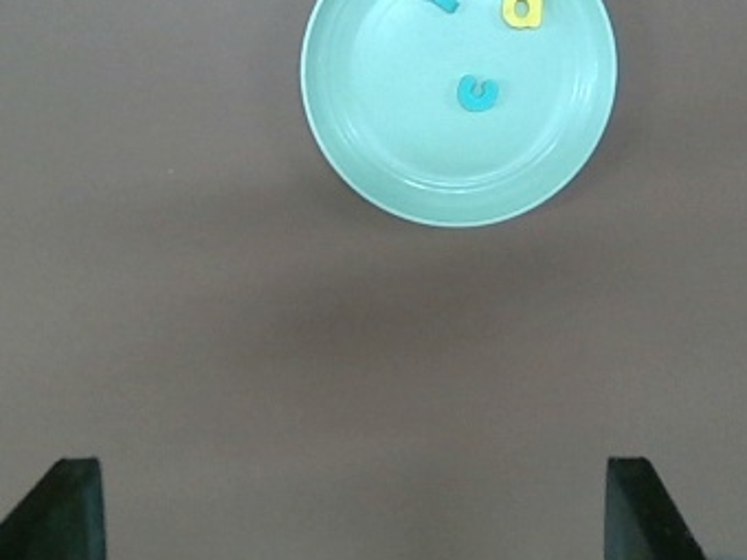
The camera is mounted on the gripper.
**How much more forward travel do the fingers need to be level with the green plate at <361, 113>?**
39.3 centimetres

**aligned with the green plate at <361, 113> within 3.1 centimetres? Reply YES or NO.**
NO

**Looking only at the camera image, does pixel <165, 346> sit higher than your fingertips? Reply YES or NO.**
YES

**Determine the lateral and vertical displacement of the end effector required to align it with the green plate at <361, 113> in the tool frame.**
left: 2.2 centimetres and up: 5.5 centimetres

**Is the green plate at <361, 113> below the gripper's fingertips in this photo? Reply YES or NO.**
NO

